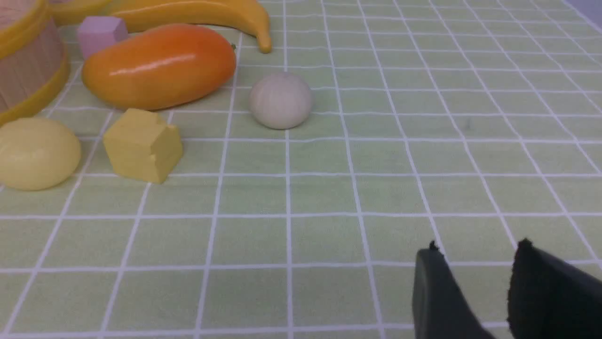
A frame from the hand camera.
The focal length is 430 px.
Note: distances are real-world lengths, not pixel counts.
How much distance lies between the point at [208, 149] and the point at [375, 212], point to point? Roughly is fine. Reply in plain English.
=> Approximately 133 millimetres.
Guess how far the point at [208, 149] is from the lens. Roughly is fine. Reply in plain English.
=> The camera is 322 millimetres from the point at [208, 149].
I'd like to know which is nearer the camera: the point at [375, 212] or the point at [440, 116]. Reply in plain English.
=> Closer: the point at [375, 212]
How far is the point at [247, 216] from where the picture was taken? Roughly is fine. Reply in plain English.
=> The camera is 276 millimetres from the point at [247, 216].
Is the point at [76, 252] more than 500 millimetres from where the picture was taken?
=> No
